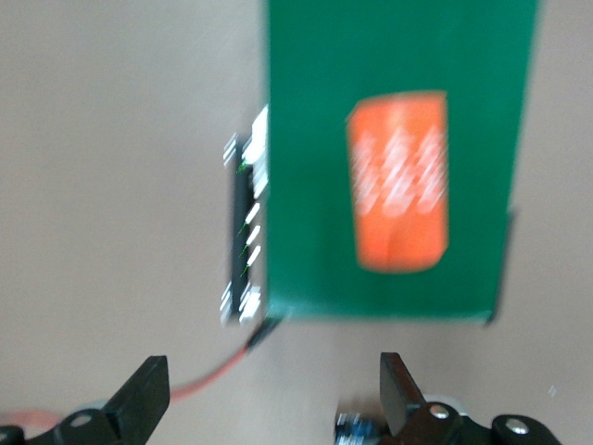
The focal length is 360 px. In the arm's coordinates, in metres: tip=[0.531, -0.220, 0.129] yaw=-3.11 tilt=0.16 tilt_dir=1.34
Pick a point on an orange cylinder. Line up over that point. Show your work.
Orange cylinder: pixel (396, 130)
Spot straight below the gripper: (287, 297)
Gap right in the image ≈ 0.061 m
Gap up in the image ≈ 0.103 m
Image right, in the arm's axes = (cos(yaw), sin(yaw)) = (cos(-3.11), sin(-3.11)) = (-1.000, -0.032)
Image up, in the arm's axes = (-sin(yaw), cos(yaw)) = (0.032, -1.000)
Move = gap right * image right + gap up * image up = 0.061 * (-1.000, -0.032) + 0.103 * (0.032, -1.000) = (-0.058, -0.105) m
Goal = tip + move = (0.531, -0.220) + (-0.058, -0.105) = (0.473, -0.325) m
Distance to move = sqrt((-0.058)^2 + (-0.105)^2) = 0.120 m
Lined up before moving (within 0.02 m)? 0.120 >= 0.02, so no
